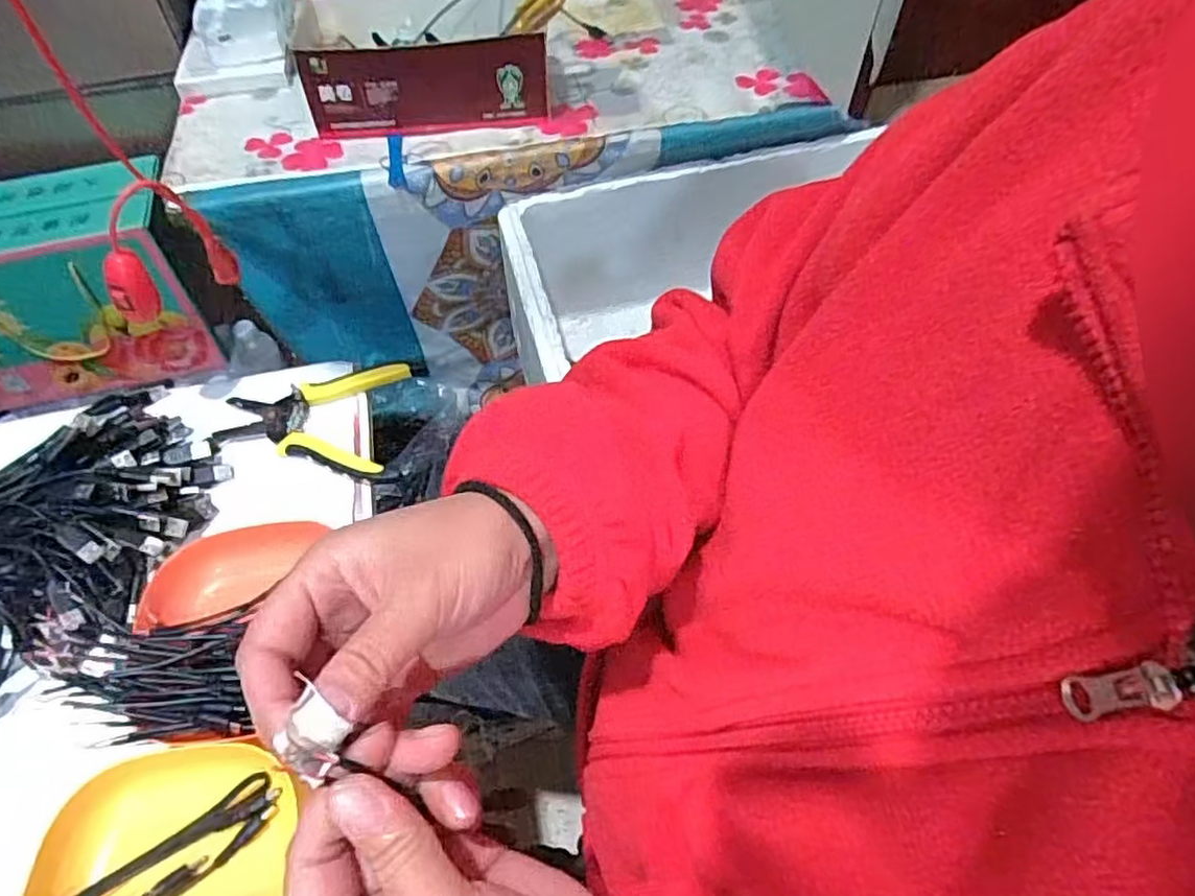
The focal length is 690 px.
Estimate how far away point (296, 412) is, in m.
0.54
